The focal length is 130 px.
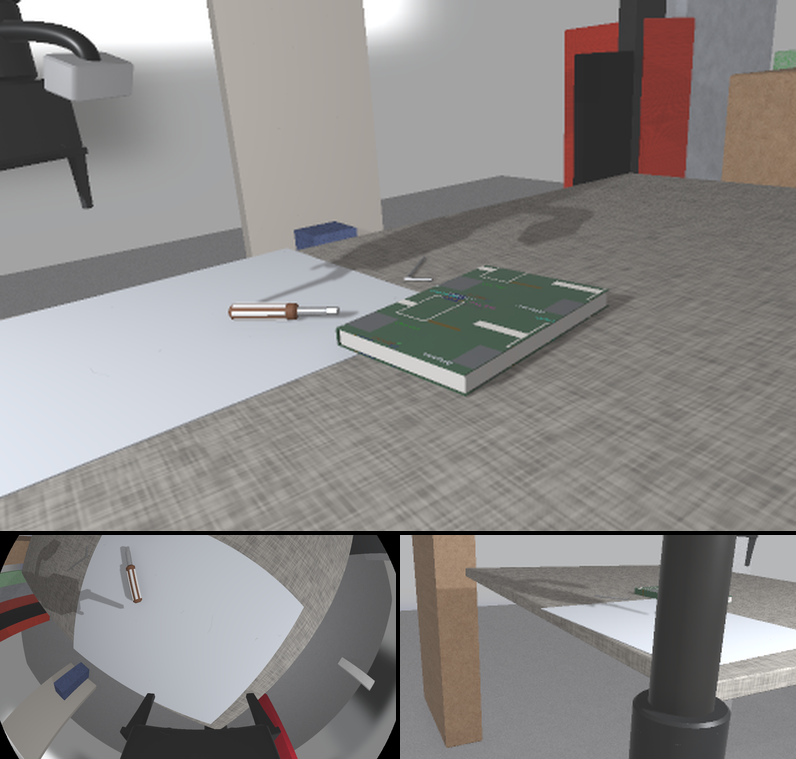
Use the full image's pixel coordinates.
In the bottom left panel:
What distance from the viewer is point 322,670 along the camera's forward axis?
124.0 cm

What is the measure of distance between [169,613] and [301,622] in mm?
247

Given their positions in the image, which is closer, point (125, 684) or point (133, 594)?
point (133, 594)

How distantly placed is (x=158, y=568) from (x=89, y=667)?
6.263ft

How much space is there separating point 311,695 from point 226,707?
2131 mm

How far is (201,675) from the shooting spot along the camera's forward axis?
0.246m

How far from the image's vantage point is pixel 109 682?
1427 mm

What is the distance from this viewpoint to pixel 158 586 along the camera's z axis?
190 millimetres

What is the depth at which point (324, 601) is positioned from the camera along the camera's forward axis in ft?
0.577

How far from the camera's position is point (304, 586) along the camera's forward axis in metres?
0.173

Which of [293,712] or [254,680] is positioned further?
[293,712]

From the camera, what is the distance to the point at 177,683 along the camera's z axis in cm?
25.6

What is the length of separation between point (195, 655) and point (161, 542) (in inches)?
8.09

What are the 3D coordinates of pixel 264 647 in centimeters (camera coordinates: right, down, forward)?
(12.1, 0.2, 22.0)

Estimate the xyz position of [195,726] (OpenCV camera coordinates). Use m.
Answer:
(-0.036, 1.131, 1.634)

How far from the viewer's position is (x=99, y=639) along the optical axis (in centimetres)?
22.8

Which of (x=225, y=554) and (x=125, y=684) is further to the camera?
(x=125, y=684)
